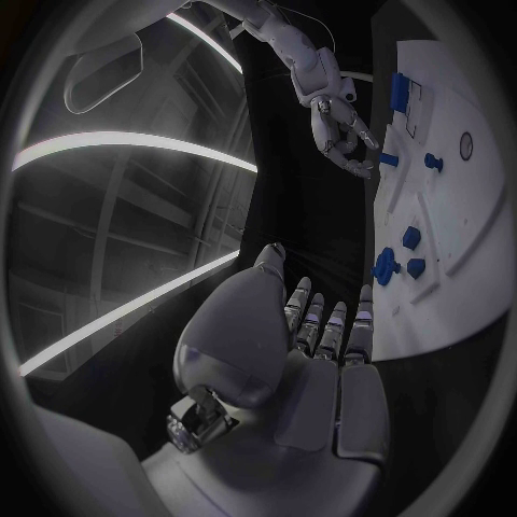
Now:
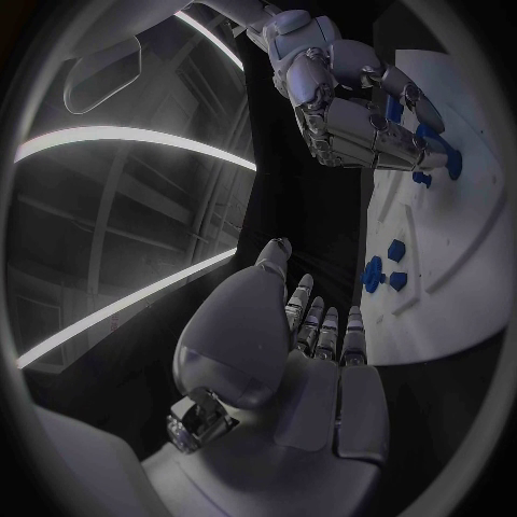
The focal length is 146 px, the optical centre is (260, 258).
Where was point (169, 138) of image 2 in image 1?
[169, 142]
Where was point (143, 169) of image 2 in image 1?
[144, 174]
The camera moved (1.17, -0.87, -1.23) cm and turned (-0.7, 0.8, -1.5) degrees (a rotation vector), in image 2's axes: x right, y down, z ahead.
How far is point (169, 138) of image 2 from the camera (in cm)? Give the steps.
In image 1: (169, 142)
Lens distortion: too large to triangulate
Depth ≈ 114.7 cm
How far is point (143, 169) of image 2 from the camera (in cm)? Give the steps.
In image 1: (144, 174)
Lens distortion: too large to triangulate
Depth ≈ 152.5 cm
